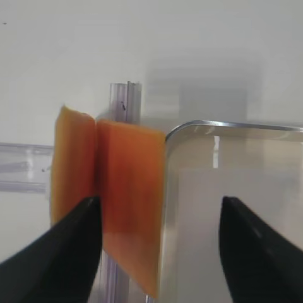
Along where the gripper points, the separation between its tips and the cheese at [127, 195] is 5 centimetres.
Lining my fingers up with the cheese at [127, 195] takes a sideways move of 2 centimetres to the left.
